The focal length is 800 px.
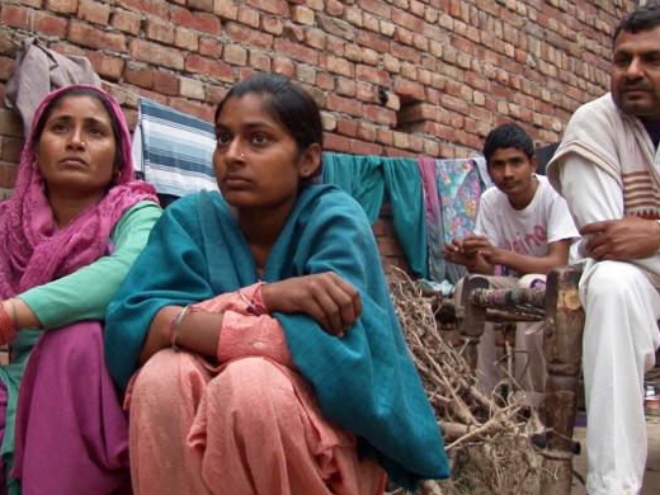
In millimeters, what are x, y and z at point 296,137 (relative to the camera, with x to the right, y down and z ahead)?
(-78, -254, 1844)

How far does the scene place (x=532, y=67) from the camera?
6.43m

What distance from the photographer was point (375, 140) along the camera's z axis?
16.6 feet

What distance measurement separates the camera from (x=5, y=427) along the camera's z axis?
6.34 ft

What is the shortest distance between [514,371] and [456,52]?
250 cm

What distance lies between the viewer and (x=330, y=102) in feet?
15.6

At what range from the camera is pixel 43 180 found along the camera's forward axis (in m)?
2.26

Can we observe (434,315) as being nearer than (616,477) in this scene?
No

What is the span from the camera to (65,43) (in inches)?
138

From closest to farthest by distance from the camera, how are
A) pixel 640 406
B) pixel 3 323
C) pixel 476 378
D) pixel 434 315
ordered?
pixel 3 323
pixel 640 406
pixel 476 378
pixel 434 315

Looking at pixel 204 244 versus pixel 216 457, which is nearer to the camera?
pixel 216 457

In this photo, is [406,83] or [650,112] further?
[406,83]

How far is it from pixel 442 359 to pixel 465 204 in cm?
232

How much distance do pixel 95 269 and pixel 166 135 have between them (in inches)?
79.2

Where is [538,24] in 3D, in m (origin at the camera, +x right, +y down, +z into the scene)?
(1.72, -1.84, 6.54)

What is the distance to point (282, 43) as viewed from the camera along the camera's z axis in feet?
14.7

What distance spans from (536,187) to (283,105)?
279 cm

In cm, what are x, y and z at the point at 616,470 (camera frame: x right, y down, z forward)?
(73, 57, 203)

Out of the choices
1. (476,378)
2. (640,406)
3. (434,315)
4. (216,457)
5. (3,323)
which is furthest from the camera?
(434,315)

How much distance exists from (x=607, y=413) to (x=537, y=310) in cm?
93

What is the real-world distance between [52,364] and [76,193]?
0.67 m

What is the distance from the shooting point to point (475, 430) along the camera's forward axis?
2.46 metres

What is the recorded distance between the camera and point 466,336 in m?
3.41
